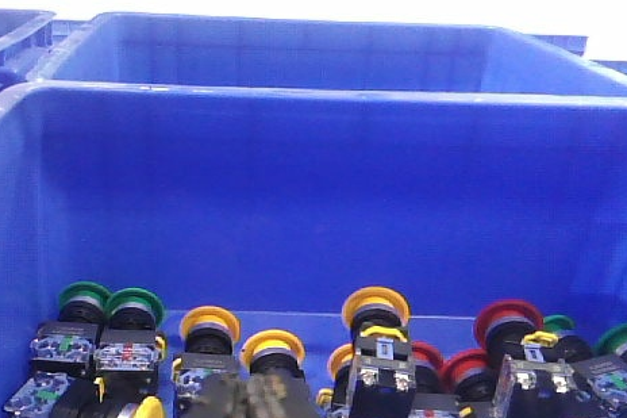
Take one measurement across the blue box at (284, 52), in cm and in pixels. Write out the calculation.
True span: about 40.7 cm
Edges: (59, 45), (587, 63)
Apparent span = sqrt((587 - 59)^2 + (63 - 45)^2) = 528 px
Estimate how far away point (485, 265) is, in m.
0.451
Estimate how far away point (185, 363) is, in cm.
37.2
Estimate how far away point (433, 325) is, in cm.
46.3
